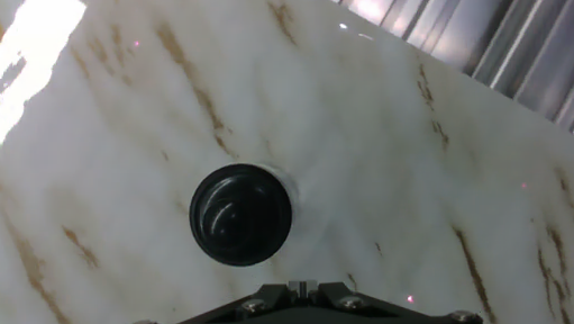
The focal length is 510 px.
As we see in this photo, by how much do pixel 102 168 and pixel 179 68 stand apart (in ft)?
0.35

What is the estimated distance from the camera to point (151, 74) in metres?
0.43

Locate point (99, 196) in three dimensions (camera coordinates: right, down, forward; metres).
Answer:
(-0.157, 0.029, 0.436)

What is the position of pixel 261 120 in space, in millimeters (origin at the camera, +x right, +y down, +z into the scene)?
(-22, -35, 431)

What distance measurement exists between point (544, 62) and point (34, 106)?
1.420 ft

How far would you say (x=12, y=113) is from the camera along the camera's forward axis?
43.8cm

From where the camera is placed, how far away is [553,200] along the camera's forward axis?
1.377 ft

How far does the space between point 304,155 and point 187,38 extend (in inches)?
5.54

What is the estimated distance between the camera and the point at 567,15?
1.386ft

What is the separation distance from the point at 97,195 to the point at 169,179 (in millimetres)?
61

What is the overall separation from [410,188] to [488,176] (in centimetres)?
6.6

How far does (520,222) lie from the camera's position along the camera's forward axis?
16.57 inches

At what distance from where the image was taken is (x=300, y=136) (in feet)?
1.41

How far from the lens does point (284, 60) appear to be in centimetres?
43.0

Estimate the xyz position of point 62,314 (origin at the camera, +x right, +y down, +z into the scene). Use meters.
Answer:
(-0.186, 0.126, 0.437)

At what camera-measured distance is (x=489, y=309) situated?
1.386ft

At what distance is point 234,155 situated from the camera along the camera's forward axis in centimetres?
43.2

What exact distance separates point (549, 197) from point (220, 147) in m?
0.28
